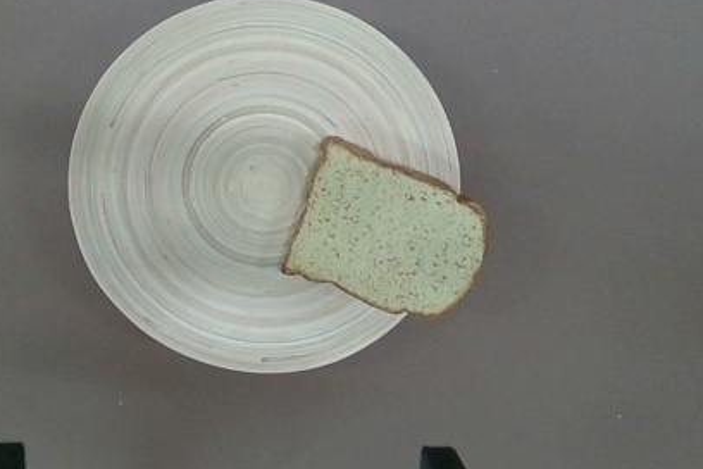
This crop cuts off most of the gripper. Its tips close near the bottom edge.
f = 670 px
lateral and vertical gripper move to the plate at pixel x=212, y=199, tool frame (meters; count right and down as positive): [-0.036, -0.034]
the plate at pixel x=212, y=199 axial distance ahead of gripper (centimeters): 38.7
